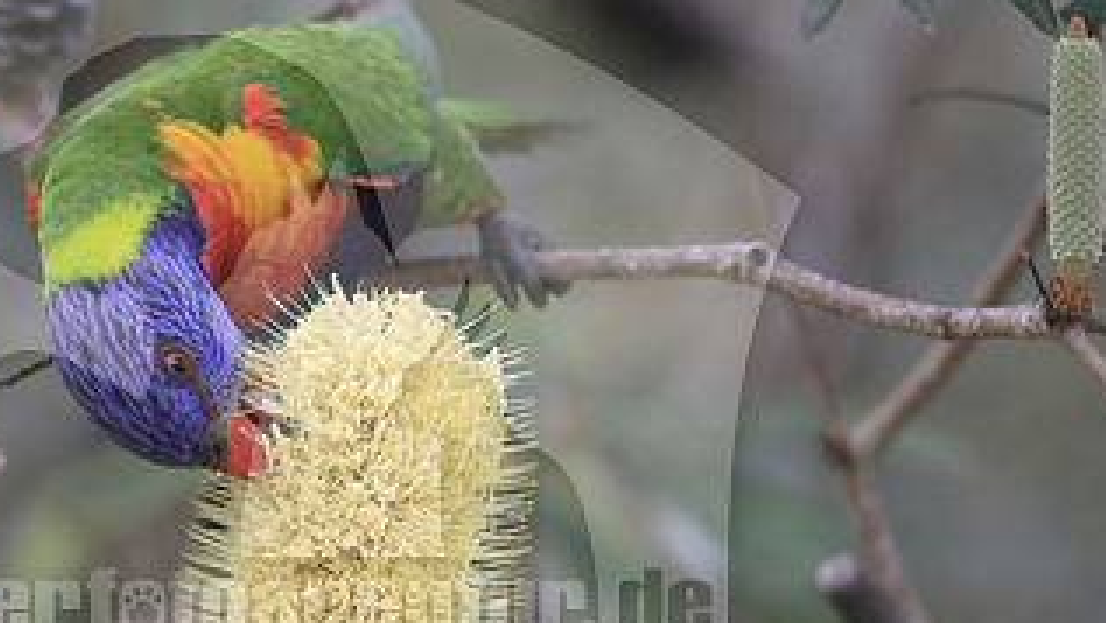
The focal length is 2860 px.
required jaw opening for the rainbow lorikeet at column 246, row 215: 0.072 m
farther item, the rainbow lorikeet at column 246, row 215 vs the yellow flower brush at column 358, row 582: the rainbow lorikeet
